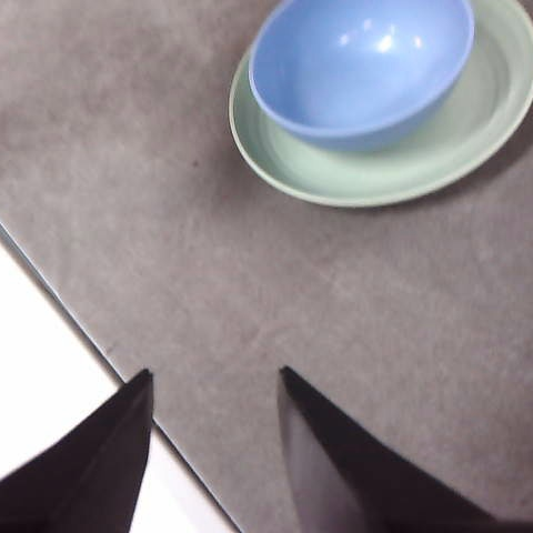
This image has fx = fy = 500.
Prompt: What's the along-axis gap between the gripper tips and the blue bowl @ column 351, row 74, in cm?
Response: 28.8 cm

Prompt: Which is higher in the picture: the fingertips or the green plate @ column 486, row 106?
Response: The green plate @ column 486, row 106

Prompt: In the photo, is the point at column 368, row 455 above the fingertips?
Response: No

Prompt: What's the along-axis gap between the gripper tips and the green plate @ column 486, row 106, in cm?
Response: 22.8 cm

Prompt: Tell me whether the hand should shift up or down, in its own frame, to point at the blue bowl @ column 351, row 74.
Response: Up

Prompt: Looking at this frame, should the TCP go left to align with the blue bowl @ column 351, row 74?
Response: No

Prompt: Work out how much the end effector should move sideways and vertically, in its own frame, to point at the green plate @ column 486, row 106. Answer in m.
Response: Right 0.172 m; up 0.051 m

